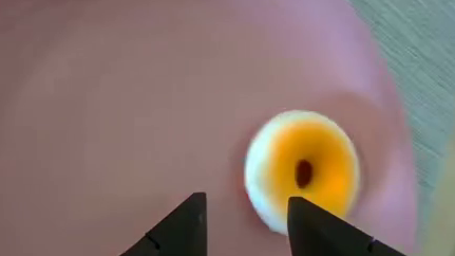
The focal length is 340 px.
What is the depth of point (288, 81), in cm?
16.3
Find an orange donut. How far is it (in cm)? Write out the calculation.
Pixel: (304, 171)
Endpoints: (245, 185), (354, 152)
Span in the image = sqrt((354 - 245)**2 + (185 - 152)**2) = 114 px
Actual span ~ 5.3 cm
Distance = focal length * actual span / span in the image = 340 * 5.3 / 114 = 15.8 cm
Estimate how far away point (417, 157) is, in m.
0.20
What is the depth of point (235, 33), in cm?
15.4
